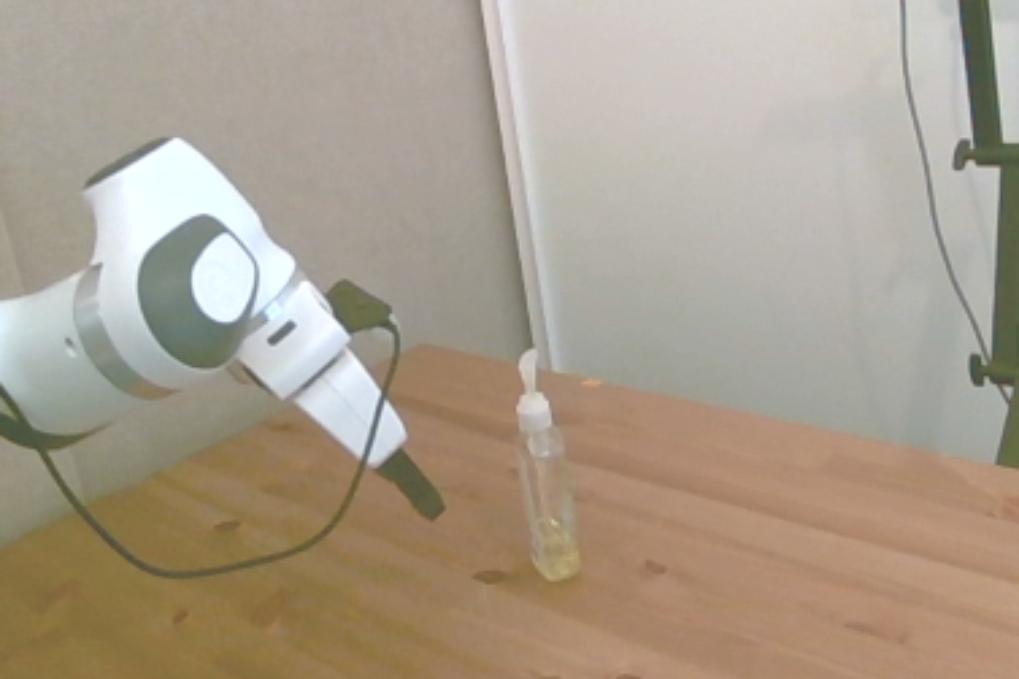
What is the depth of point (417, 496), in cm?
81.6
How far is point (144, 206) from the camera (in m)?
0.674
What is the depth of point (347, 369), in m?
0.729
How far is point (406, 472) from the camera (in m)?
0.803
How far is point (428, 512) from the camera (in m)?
0.828
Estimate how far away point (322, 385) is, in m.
0.723
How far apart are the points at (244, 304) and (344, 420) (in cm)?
10.7
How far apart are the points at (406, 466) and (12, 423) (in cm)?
26.6
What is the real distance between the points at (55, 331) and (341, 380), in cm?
17.8
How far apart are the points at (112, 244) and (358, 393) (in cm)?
18.4
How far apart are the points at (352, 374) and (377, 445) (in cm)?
5.2
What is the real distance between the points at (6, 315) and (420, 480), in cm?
30.8
